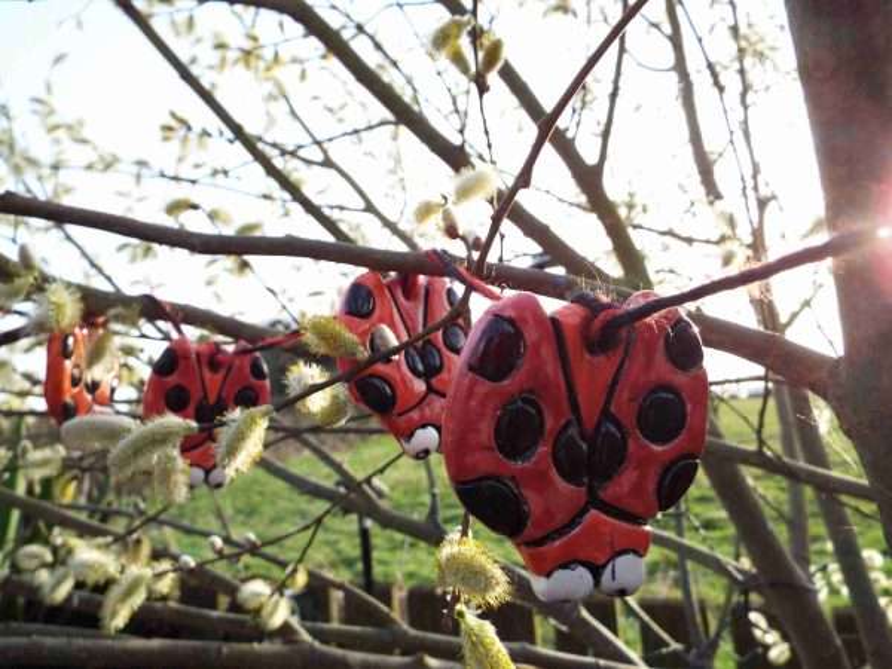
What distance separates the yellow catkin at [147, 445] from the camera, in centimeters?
roughly 47.4 cm
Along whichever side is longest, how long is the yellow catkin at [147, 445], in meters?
roughly 0.031 m
